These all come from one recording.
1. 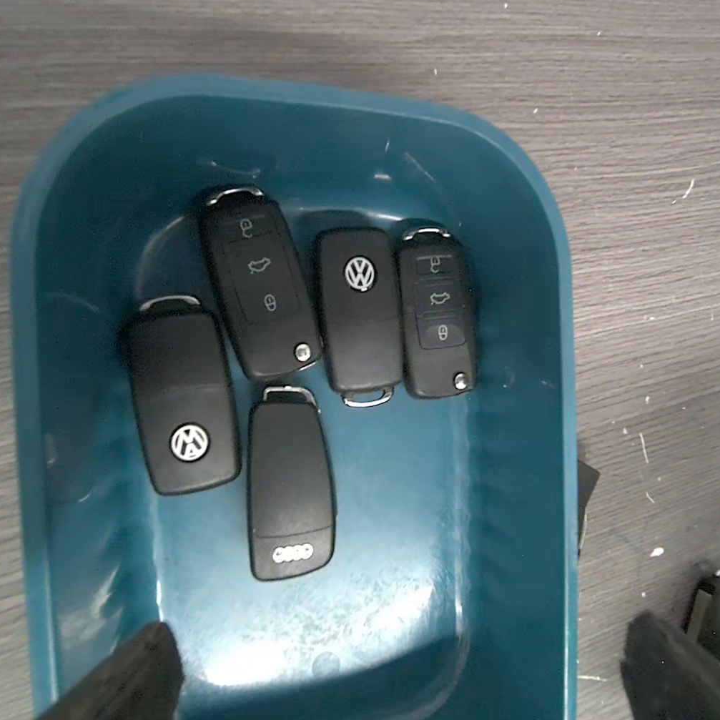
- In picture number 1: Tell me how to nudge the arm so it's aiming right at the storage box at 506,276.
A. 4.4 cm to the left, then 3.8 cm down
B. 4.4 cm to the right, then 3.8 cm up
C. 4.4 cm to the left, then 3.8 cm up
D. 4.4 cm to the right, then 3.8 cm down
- B
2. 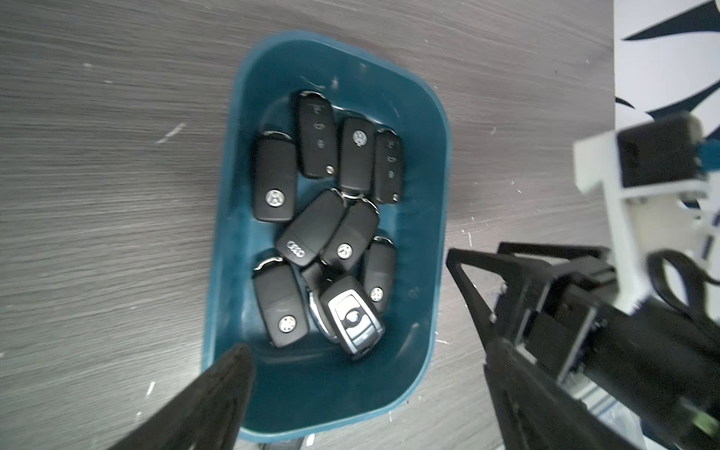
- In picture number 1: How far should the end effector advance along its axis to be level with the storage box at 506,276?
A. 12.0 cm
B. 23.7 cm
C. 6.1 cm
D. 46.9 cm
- A
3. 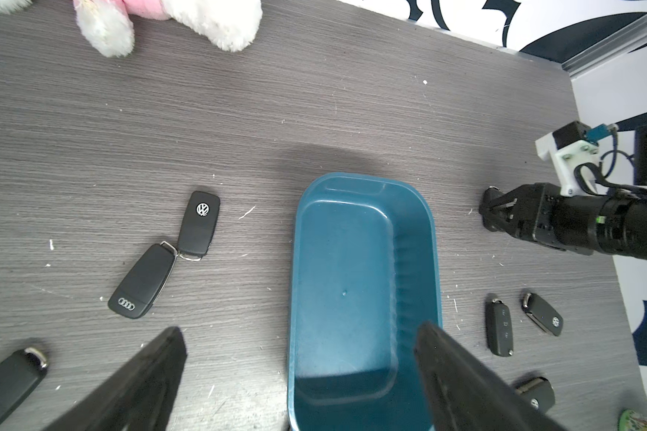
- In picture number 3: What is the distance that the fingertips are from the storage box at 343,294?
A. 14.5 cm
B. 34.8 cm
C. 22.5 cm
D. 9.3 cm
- C
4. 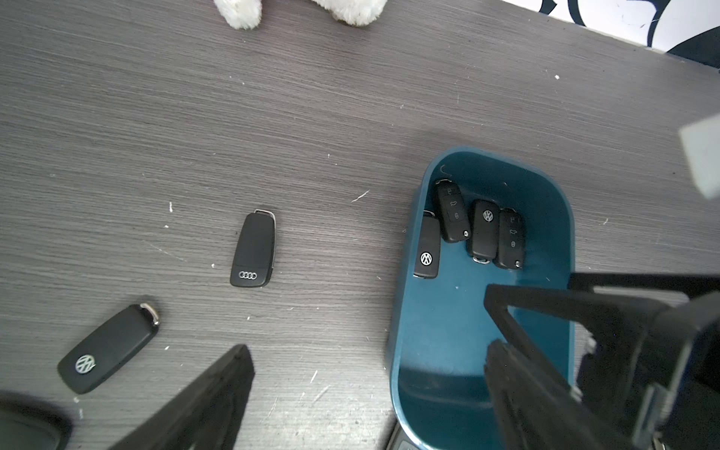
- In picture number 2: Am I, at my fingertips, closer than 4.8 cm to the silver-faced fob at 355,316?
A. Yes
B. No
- B
